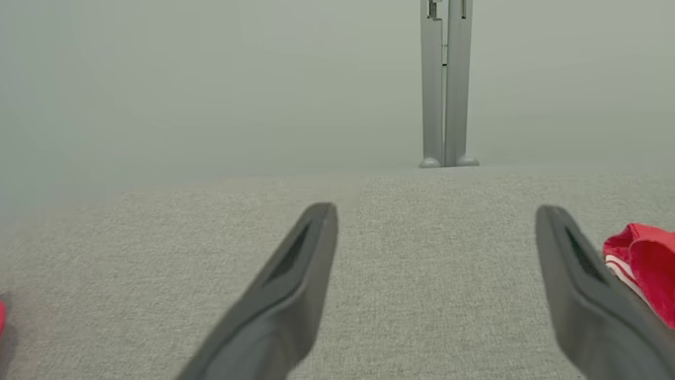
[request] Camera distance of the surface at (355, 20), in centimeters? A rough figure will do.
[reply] 72 cm
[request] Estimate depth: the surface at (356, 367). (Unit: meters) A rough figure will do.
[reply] 0.26 m
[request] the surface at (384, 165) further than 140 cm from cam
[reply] No
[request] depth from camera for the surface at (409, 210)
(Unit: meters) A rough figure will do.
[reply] 0.40 m
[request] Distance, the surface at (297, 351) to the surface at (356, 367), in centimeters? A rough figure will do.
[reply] 19 cm
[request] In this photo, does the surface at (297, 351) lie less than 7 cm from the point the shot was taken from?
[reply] No
